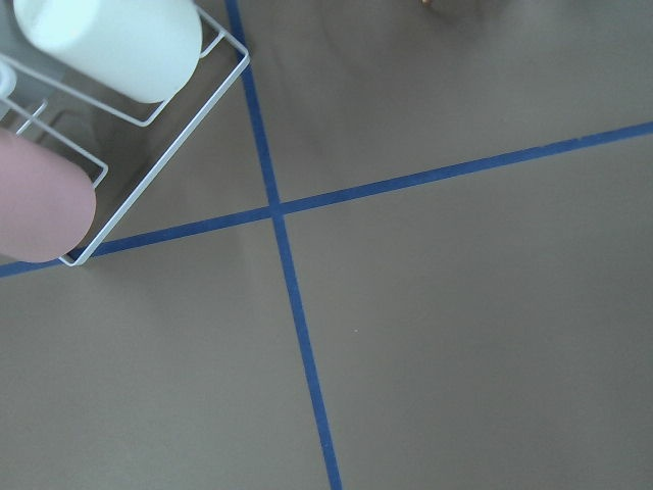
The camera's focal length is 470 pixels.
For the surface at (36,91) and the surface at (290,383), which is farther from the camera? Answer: The surface at (290,383).
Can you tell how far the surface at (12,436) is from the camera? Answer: About 0.403 m.
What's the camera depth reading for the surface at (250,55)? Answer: About 0.402 m.
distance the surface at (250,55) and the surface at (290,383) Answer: About 0.281 m.
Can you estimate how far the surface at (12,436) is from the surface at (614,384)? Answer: About 0.523 m.
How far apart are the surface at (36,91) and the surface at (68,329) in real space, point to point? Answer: About 0.198 m.
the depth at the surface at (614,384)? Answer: About 0.415 m.
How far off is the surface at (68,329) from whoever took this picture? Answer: About 0.403 m.
